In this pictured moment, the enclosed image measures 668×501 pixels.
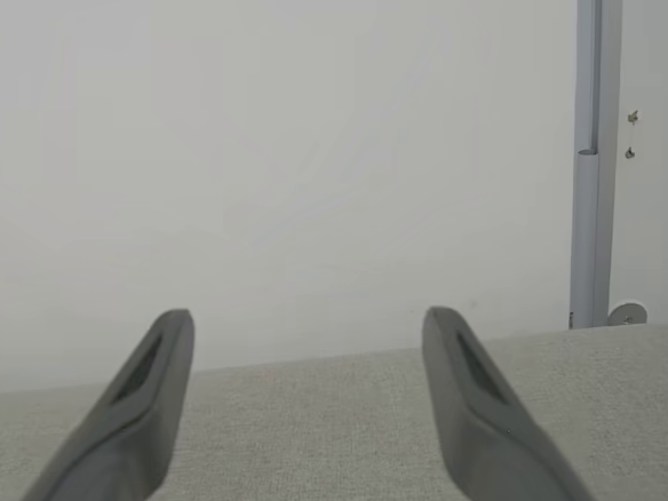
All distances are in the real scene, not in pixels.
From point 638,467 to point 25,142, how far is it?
555 millimetres

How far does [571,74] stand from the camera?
0.54 metres

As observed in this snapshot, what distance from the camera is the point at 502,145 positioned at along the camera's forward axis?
0.56 metres

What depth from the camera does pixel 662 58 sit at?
1.857 ft

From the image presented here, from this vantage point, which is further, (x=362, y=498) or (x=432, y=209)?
(x=432, y=209)

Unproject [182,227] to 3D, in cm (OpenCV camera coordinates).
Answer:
(-15.5, -2.3, 56.6)

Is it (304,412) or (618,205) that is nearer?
(304,412)

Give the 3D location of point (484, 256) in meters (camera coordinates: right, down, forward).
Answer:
(0.153, 0.007, 0.597)

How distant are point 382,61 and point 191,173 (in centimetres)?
21.2

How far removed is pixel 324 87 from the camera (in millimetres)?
527

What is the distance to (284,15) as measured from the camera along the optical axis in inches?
19.79

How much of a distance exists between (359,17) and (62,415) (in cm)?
41.8

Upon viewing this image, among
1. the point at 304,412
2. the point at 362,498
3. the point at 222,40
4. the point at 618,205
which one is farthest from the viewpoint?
the point at 618,205

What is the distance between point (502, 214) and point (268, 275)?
0.810 feet

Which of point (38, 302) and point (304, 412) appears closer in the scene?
point (304, 412)

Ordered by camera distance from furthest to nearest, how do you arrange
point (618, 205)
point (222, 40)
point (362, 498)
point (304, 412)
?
point (618, 205)
point (222, 40)
point (304, 412)
point (362, 498)

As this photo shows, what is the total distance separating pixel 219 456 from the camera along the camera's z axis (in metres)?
0.36

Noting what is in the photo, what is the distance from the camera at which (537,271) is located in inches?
23.94

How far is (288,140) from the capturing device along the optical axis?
0.54 meters

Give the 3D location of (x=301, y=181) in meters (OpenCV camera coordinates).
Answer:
(-0.033, -0.068, 0.557)

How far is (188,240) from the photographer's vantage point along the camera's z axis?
572 mm

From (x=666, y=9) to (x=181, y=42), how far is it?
18.20 inches

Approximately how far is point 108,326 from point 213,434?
0.28m
